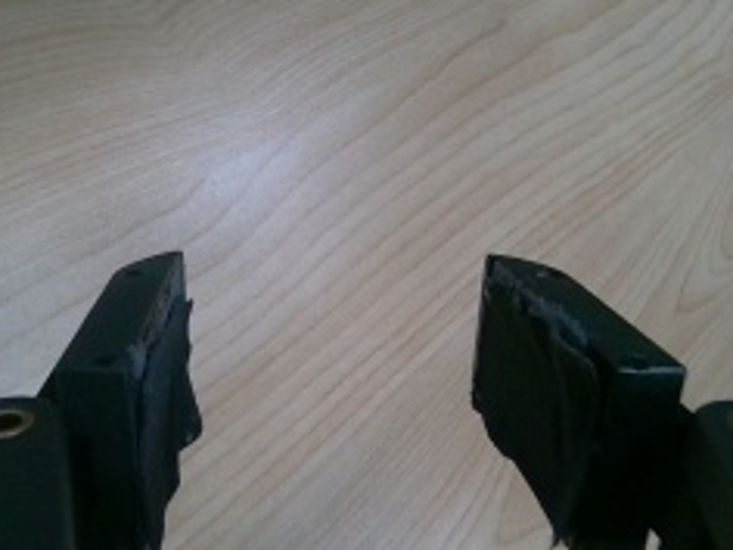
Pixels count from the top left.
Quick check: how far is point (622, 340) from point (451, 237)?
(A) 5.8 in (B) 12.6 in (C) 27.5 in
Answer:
A
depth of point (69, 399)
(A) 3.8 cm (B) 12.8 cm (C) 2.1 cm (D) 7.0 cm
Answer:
D
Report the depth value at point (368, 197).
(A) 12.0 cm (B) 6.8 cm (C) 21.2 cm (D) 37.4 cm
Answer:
C
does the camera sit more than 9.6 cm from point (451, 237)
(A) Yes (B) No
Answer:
A
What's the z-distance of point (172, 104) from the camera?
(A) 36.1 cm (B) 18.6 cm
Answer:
B
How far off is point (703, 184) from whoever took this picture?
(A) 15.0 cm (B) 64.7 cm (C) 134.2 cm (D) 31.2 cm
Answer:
D
